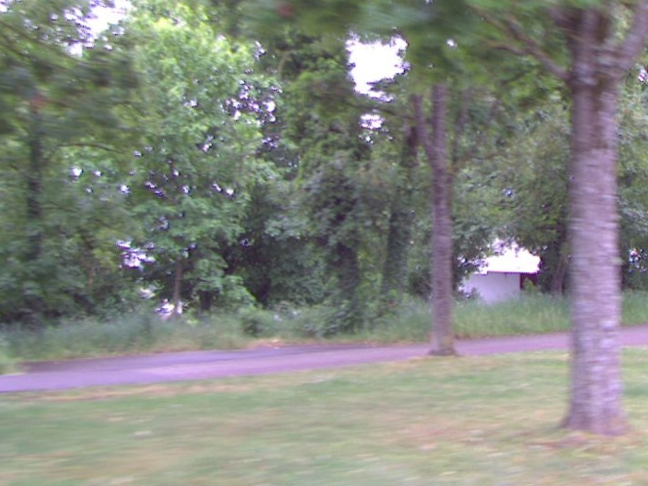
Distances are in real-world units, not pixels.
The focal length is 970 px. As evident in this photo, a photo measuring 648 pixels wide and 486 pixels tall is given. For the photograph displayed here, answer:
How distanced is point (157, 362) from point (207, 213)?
1717cm

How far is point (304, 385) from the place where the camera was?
1071 centimetres

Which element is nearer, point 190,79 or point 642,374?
point 642,374

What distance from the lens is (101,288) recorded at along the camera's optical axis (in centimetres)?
3945

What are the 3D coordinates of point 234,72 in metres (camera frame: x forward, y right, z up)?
(32.87, -2.92, 5.46)

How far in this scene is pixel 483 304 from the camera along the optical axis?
74.3 ft

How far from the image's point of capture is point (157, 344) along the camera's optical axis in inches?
817

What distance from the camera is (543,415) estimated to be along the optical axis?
7.99m

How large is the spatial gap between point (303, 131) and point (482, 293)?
597 centimetres

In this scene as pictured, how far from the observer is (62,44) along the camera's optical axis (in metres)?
10.9

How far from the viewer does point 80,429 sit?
275 inches

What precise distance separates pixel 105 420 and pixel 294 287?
30.0 meters

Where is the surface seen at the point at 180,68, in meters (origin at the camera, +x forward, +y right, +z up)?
(31.72, -4.53, 5.34)

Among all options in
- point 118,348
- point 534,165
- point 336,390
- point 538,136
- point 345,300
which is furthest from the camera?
point 538,136

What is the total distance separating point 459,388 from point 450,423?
3034 millimetres

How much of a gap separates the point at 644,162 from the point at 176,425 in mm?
22550

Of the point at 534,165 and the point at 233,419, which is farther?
the point at 534,165

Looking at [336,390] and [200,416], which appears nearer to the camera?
[200,416]

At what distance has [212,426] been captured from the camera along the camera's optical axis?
7222 millimetres

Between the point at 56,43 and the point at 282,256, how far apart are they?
1069 inches

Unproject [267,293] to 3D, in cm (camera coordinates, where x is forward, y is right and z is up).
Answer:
(4063, -225, -202)

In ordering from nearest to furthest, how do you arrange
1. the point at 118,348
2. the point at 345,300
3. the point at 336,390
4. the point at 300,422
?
the point at 300,422 → the point at 336,390 → the point at 118,348 → the point at 345,300

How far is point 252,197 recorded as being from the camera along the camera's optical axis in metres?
38.9
